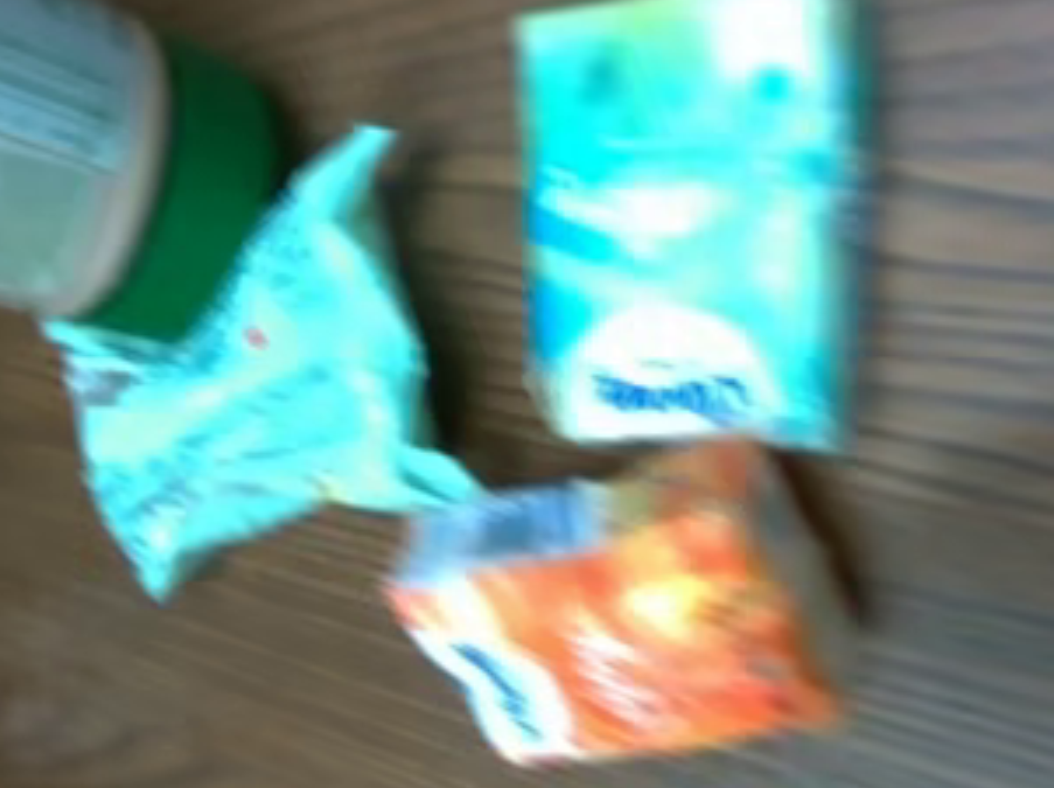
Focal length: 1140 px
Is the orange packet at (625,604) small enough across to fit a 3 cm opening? nope
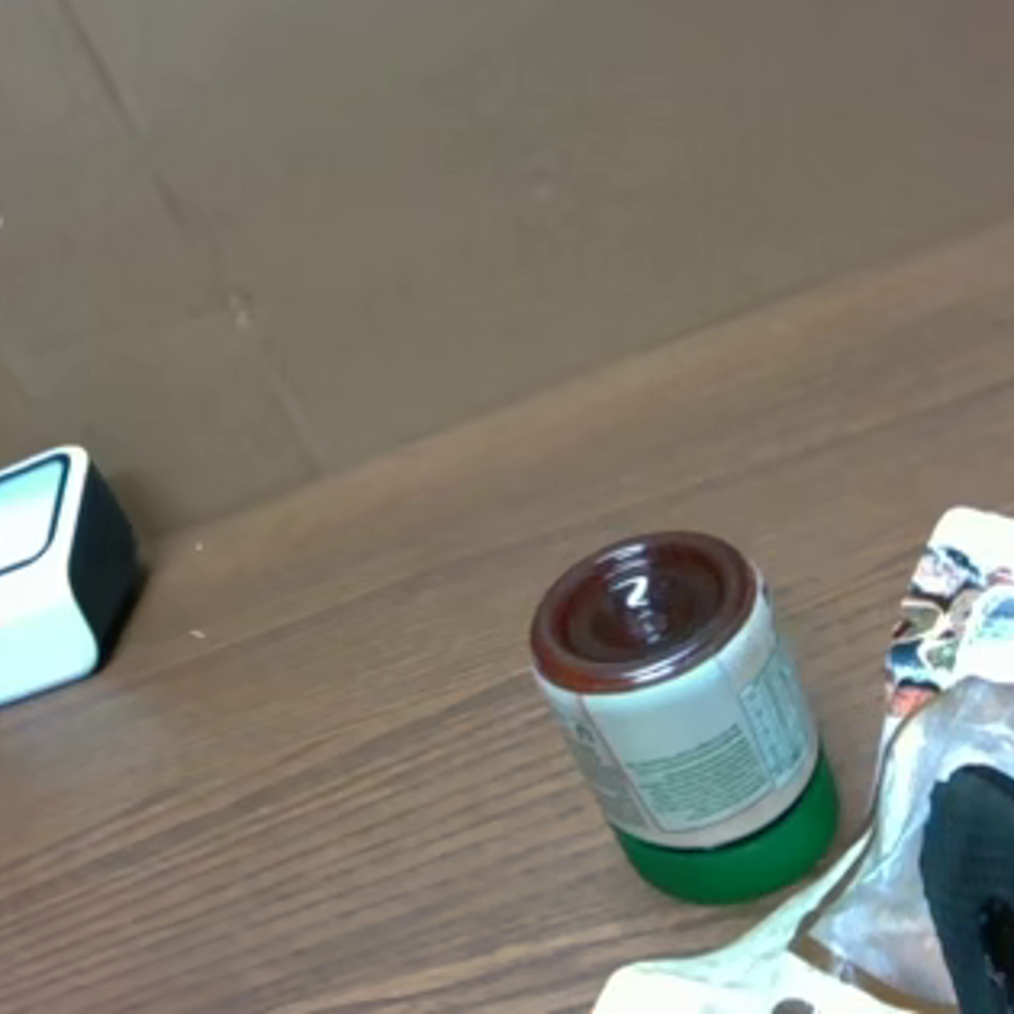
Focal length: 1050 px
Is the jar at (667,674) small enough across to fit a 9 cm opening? yep
